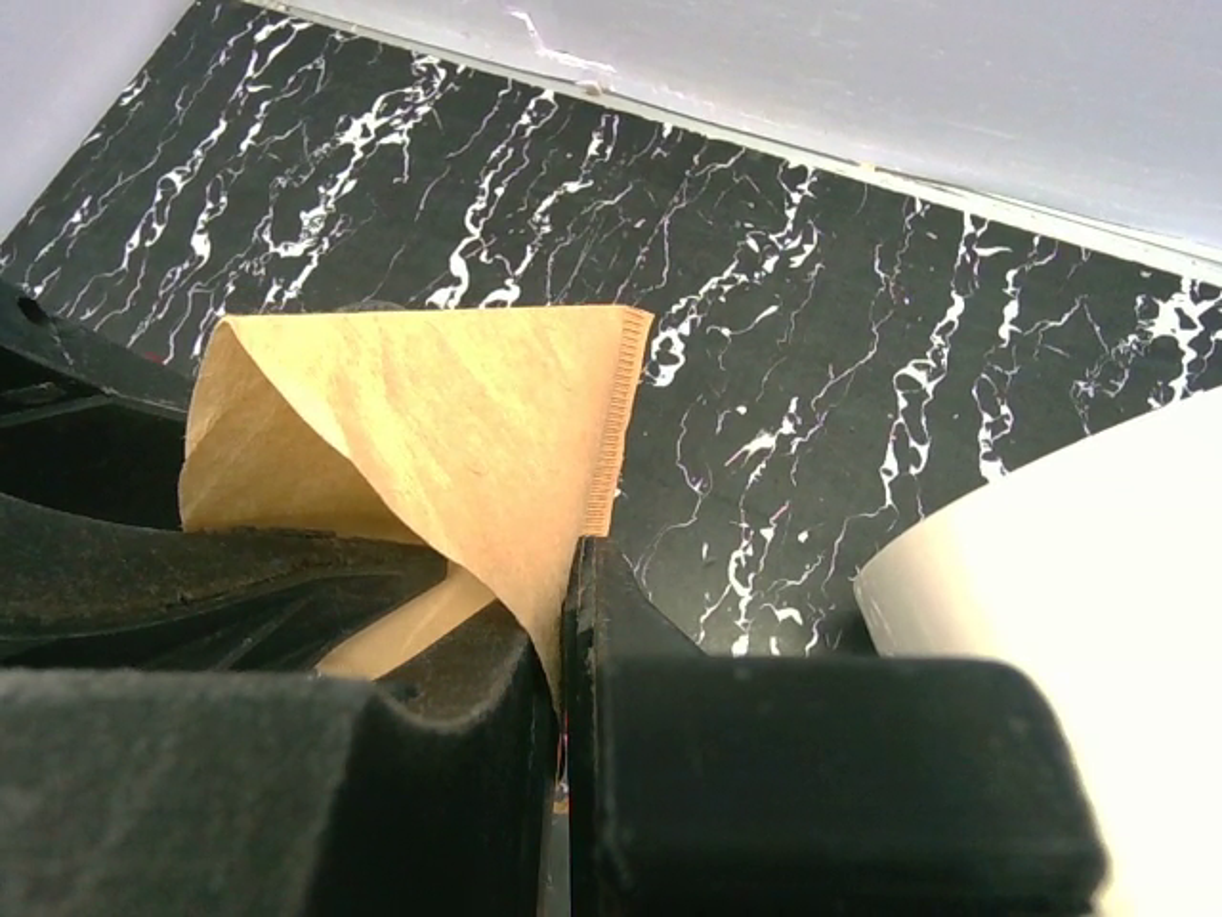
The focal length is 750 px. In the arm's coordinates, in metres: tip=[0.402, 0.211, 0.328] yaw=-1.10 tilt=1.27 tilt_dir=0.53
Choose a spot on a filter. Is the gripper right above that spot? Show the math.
Filter: at (440, 423)
Where the gripper would land: (571, 550)
Error right in the picture ≈ -0.010 m
Error up in the picture ≈ 0.007 m
Picture right, in the arm's axes = (cos(yaw), sin(yaw)) = (cos(-1.10), sin(-1.10)) = (0.454, -0.891)
Picture up, in the arm's axes = (-sin(yaw), cos(yaw)) = (0.891, 0.454)
Move = error right × picture right + error up × picture up = -0.010 × (0.454, -0.891) + 0.007 × (0.891, 0.454) = (0.002, 0.012) m
Target = tip + move = (0.402, 0.211) + (0.002, 0.012) = (0.404, 0.223) m
Length of the move = √(0.002² + 0.012²) = 0.012 m
Lined up (within 0.02 m)? 0.012 < 0.02, so yes
